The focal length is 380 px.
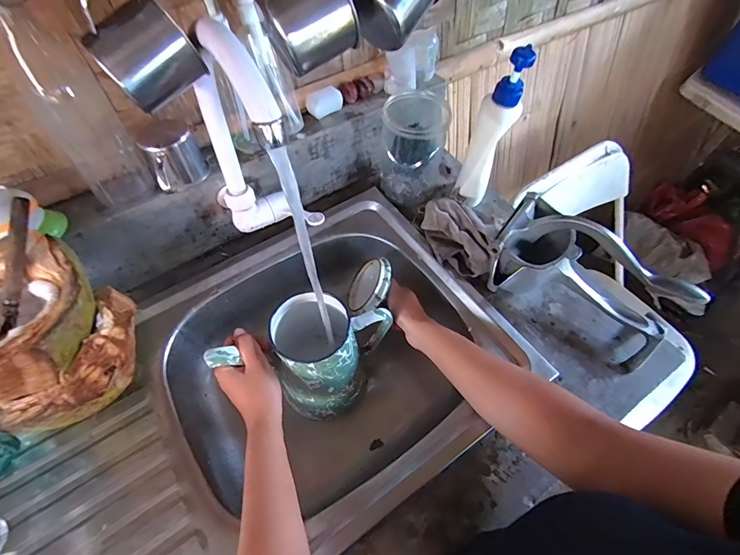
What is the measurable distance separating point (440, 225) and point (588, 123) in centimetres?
76.2

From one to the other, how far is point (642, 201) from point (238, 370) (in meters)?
1.615

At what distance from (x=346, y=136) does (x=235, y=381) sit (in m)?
0.394

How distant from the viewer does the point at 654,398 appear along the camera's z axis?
88.3cm

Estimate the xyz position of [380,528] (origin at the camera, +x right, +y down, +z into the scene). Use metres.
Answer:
(0.010, 0.260, 0.397)

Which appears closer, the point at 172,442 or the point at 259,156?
the point at 172,442

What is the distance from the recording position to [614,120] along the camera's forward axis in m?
1.119

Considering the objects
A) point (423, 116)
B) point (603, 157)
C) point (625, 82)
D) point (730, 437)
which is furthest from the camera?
point (730, 437)

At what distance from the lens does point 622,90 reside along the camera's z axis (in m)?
1.049

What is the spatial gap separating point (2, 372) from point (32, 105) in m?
0.263

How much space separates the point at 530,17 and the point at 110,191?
79.8cm

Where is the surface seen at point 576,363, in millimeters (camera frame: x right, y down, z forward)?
(268, 111, 497)

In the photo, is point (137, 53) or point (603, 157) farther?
point (603, 157)

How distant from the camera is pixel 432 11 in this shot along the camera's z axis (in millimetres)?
628

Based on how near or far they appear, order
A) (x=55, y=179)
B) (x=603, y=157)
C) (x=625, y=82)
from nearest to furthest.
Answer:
(x=55, y=179)
(x=603, y=157)
(x=625, y=82)

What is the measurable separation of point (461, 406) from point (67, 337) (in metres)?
0.440

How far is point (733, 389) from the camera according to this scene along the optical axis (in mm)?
1251

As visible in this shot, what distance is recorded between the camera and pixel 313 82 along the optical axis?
0.591 meters

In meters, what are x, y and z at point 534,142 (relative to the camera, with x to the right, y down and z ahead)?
(0.413, -0.340, 0.962)

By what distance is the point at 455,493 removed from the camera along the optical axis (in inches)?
16.33

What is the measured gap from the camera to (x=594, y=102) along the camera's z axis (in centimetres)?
100.8

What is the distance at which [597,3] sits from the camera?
820 mm

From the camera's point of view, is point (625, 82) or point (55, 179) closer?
point (55, 179)
